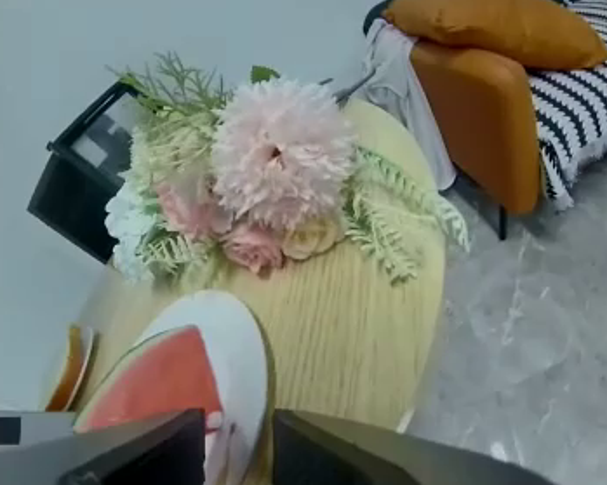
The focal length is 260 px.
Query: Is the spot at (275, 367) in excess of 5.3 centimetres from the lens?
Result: Yes
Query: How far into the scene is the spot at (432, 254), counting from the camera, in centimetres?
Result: 10.6 centimetres
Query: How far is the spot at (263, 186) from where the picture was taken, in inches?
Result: 4.0 inches
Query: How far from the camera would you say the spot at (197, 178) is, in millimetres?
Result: 113 millimetres
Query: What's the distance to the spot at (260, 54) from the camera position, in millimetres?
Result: 869 millimetres
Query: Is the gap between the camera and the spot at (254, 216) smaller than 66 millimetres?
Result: No
